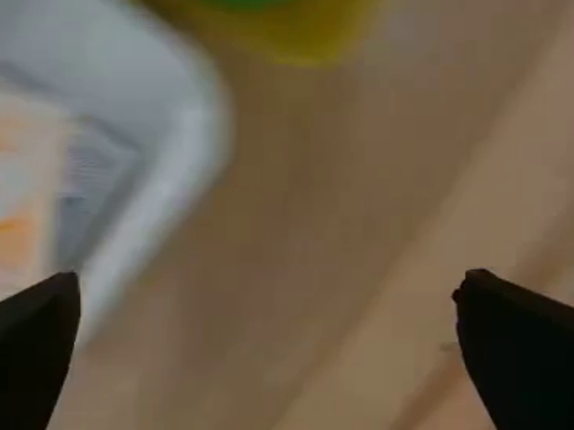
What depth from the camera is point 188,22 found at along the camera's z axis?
0.618 feet

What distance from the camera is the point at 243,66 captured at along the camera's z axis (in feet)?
0.65

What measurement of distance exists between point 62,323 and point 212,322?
0.501 ft

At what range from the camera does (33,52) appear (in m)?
0.18

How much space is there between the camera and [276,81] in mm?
202

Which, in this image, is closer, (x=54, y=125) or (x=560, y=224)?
(x=54, y=125)

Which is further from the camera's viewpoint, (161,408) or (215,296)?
(161,408)

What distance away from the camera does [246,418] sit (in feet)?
0.88

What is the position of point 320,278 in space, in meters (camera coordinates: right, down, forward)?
(0.014, 0.029, 0.241)

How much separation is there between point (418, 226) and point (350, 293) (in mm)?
44

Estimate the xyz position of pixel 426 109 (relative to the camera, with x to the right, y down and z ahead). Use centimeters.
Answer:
(5.6, -4.3, 21.6)

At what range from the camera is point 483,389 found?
0.10m

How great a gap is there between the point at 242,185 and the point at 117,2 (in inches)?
3.43

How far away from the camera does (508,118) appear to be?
223mm

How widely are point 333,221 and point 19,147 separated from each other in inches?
5.40

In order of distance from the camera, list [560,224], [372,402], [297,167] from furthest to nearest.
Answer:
[372,402], [560,224], [297,167]

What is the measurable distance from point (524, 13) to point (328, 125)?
0.276 feet

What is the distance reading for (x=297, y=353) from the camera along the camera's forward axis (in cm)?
25.6

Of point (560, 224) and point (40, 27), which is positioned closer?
point (40, 27)

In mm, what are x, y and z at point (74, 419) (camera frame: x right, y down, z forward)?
(-111, 107, 256)

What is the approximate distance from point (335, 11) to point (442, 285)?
0.14 meters

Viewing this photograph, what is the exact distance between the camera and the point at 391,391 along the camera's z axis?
0.27 metres

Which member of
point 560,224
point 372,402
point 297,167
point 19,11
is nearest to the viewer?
point 19,11
